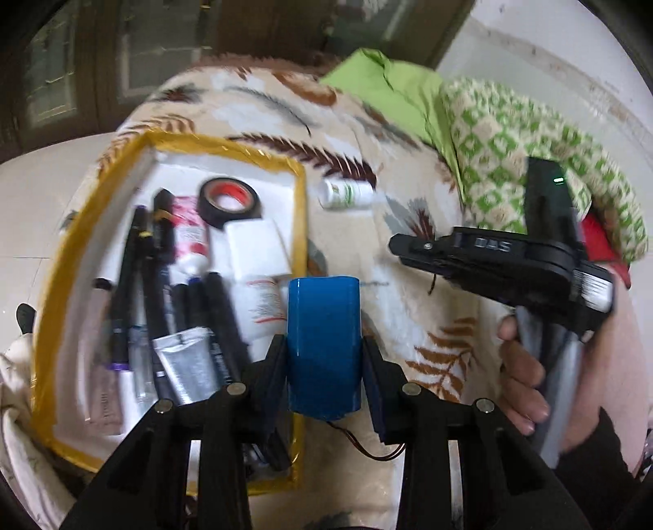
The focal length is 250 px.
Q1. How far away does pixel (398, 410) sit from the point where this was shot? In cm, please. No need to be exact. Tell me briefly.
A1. Close to 7 cm.

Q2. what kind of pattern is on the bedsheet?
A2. it has a print of leaves and fern-like fronds on a cream background.

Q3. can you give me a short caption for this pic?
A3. a black gripper holds a blue block over a tray of pens, tubes and other small items on a bed.

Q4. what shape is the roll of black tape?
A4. it's round, like a ring.

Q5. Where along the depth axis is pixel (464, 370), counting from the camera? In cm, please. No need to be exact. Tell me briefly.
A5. 22 cm, roughly.

